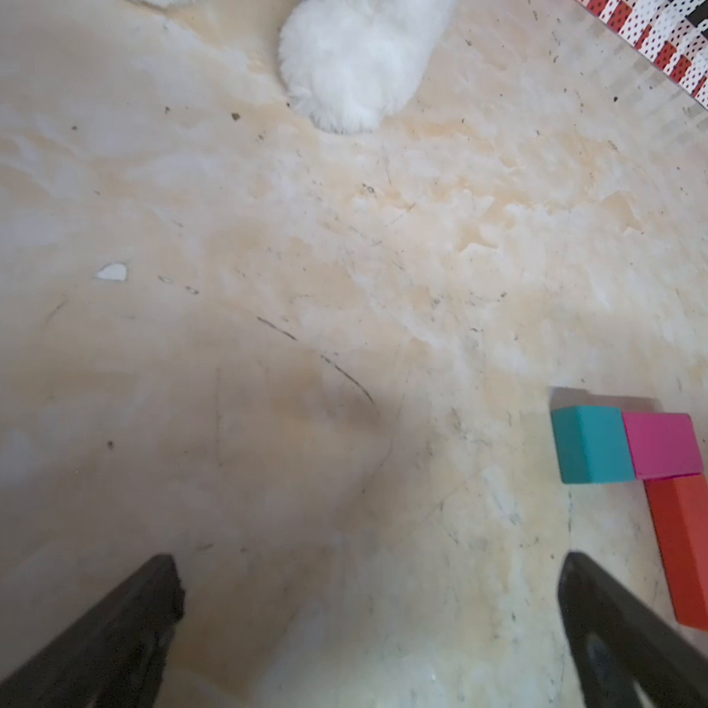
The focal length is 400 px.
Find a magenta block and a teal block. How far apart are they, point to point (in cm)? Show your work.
Magenta block: pixel (661, 433), depth ≈ 19.1 cm
Teal block: pixel (593, 453), depth ≈ 16.4 cm
Difference in the image plane ≈ 4.8 cm
Depth difference = 19.1 - 16.4 = 2.7 cm
Total distance = √(difference in the image plane² + depth difference²) = √(4.8² + 2.7²) = 5.5 cm
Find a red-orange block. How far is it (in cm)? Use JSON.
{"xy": [688, 532], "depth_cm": 18.0}
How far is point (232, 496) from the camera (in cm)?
11.1
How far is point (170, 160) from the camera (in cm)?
12.9
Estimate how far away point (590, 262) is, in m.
0.231
